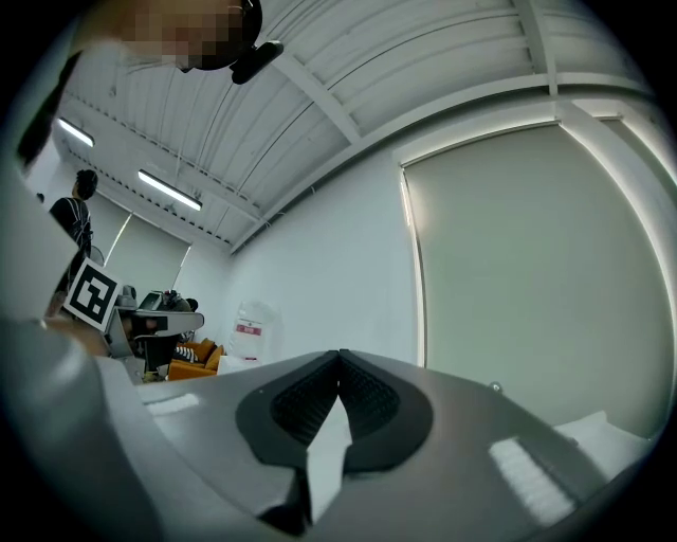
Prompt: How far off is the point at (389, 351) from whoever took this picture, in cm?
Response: About 59.4cm

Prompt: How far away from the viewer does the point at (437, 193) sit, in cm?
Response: About 94.2cm

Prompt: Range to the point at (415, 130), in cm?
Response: About 110.0cm

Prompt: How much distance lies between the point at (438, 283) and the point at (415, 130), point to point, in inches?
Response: About 54.5in

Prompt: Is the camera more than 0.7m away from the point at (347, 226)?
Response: Yes

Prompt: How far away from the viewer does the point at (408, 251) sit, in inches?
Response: About 28.9in

